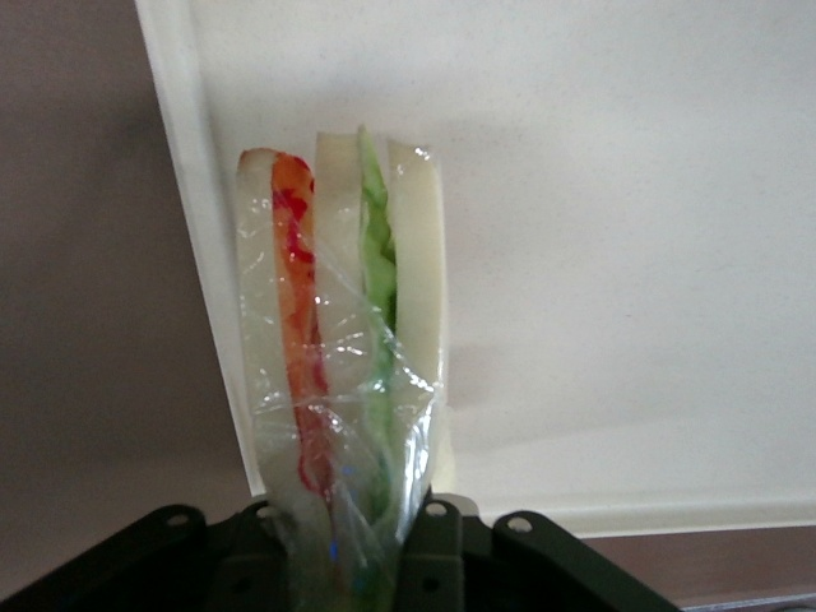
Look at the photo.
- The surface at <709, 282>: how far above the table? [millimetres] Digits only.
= 0
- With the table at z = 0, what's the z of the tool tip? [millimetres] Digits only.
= 55
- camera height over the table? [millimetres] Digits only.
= 174
